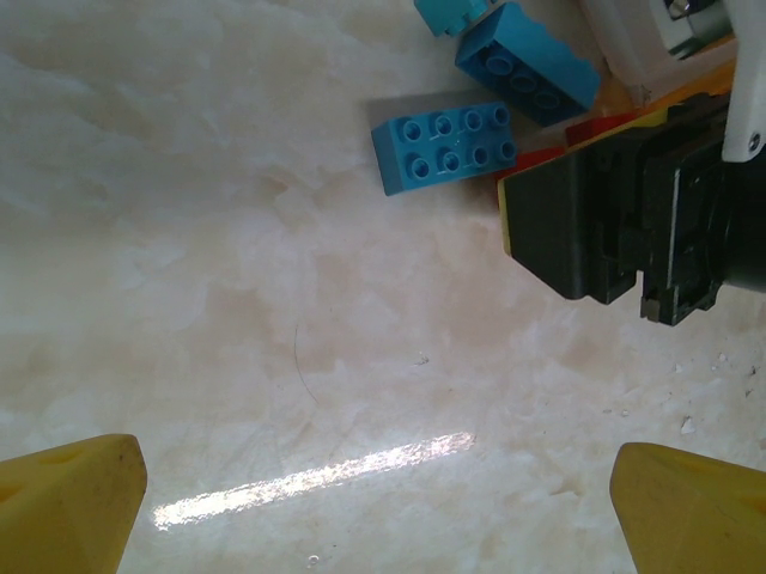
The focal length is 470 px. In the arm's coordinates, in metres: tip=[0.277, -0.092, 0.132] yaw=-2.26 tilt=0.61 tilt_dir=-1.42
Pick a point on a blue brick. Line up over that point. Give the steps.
Blue brick: at (509, 53)
Going straight down, the gripper lands at: (259, 365)
Gap right in the picture: about 0.106 m
Gap up in the picture: about 0.143 m
Picture right, in the arm's axes = (cos(yaw), sin(yaw)) = (cos(-2.26), sin(-2.26)) = (-0.636, -0.772)
Picture up, in the arm's axes = (-sin(yaw), cos(yaw)) = (0.772, -0.636)
Move = gap right * picture right + gap up * picture up = 0.106 * (-0.636, -0.772) + 0.143 * (0.772, -0.636) = (0.043, -0.173) m
New position = tip + move = (0.277, -0.092) + (0.043, -0.173) = (0.320, -0.265) m
Length of the move = sqrt(0.043^2 + (-0.173)^2) = 0.178 m
Already lined up (within 0.02 m)? 0.178 >= 0.02, so no
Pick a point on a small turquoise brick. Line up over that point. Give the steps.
Small turquoise brick: at (445, 20)
Going straight down, the gripper lands at: (259, 365)
Gap right in the picture: about 0.081 m
Gap up in the picture: about 0.158 m
Picture right, in the arm's axes = (cos(yaw), sin(yaw)) = (cos(-2.26), sin(-2.26)) = (-0.636, -0.772)
Picture up, in the arm's axes = (-sin(yaw), cos(yaw)) = (0.772, -0.636)
Move = gap right * picture right + gap up * picture up = 0.081 * (-0.636, -0.772) + 0.158 * (0.772, -0.636) = (0.070, -0.163) m
New position = tip + move = (0.277, -0.092) + (0.070, -0.163) = (0.347, -0.255) m
Length of the move = sqrt(0.070^2 + (-0.163)^2) = 0.177 m
Already lined up (within 0.02 m)? 0.177 >= 0.02, so no
